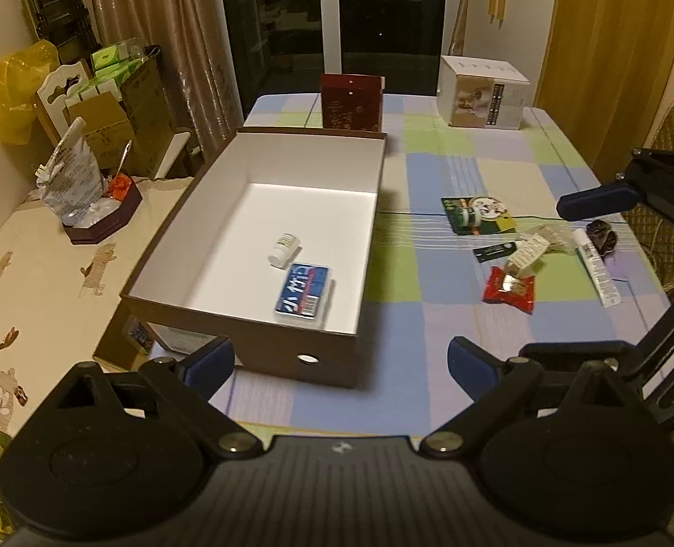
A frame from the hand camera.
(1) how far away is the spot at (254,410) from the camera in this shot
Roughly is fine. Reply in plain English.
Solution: The camera sees the spot at (254,410) at a depth of 37 cm.
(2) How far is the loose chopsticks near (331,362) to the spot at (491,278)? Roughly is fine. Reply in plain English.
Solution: No loose chopsticks in view, so I can't say.
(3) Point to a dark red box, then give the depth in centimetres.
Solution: (352,102), 56 cm
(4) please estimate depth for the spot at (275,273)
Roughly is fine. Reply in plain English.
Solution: The camera is separated from the spot at (275,273) by 48 cm.
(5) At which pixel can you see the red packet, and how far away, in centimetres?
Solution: (511,290), 42 cm
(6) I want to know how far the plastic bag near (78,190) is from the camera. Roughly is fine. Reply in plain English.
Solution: The plastic bag near (78,190) is at a depth of 93 cm.
